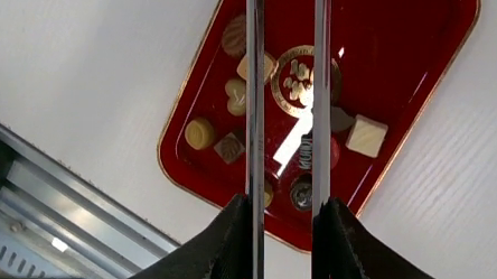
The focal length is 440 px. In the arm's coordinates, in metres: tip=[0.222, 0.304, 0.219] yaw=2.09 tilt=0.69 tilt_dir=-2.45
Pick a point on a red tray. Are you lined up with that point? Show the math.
Red tray: at (404, 6)
Spot straight below the gripper: (327, 128)
Gap right in the image ~ 0.053 m
Gap up in the image ~ 0.089 m
Image right, in the arm's axes = (cos(yaw), sin(yaw)) = (cos(2.09), sin(2.09)) = (-0.496, 0.868)
Image up, in the arm's axes = (-sin(yaw), cos(yaw)) = (-0.868, -0.496)
Move = gap right * image right + gap up * image up = 0.053 * (-0.496, 0.868) + 0.089 * (-0.868, -0.496) = (-0.104, 0.002) m
Target = tip + move = (0.222, 0.304) + (-0.104, 0.002) = (0.118, 0.306) m
Length of the move = sqrt((-0.104)**2 + 0.002**2) = 0.104 m
Lined up (within 0.02 m)? 0.104 >= 0.02, so no
